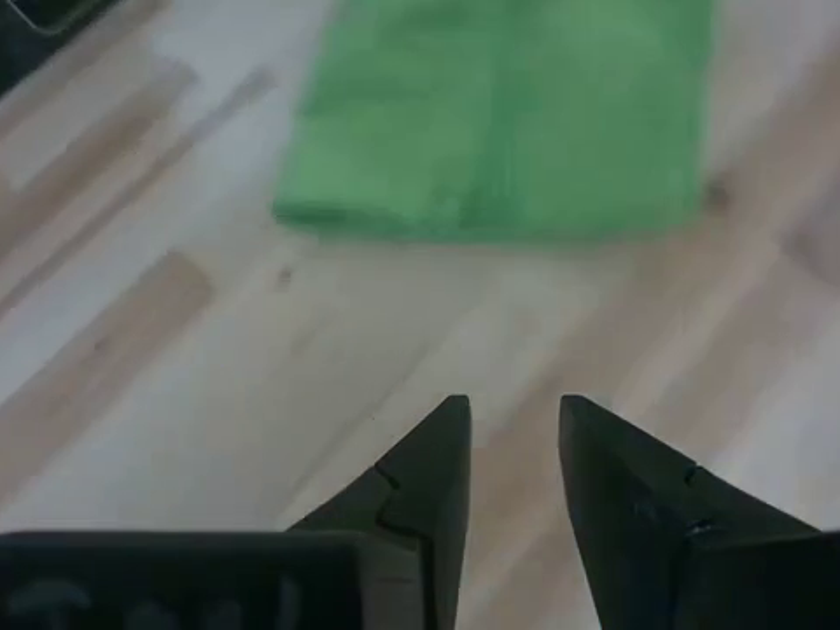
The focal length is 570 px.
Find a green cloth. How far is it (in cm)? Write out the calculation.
Location: (499, 123)
Edge pixels: (298, 119), (700, 119)
Size in the image = 700 - 298 = 402 px
True size: about 21.0 cm
Depth = focal length * true size / size in the image = 570 * 21.0 / 402 = 29.8 cm
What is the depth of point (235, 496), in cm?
25.1
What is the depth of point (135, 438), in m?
0.260
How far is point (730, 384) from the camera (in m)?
0.255
